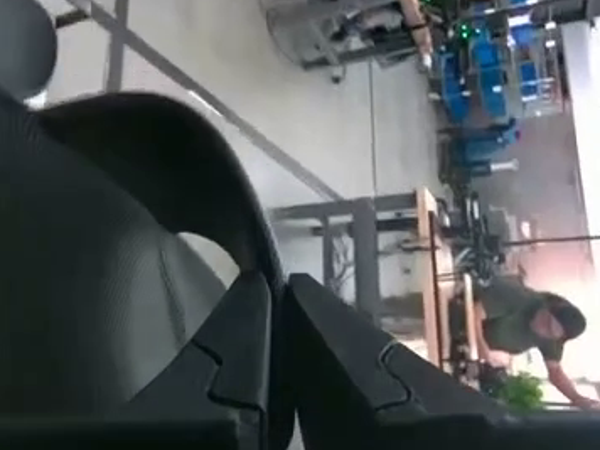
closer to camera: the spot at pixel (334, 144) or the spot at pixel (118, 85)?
That would be the spot at pixel (118, 85).
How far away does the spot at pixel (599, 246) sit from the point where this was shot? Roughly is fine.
391 centimeters from the camera.
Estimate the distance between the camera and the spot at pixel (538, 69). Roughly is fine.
Its depth is about 511 centimeters.
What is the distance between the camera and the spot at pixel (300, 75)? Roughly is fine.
354 centimeters or so.
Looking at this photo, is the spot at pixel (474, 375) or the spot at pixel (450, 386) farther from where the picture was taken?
The spot at pixel (474, 375) is more distant.
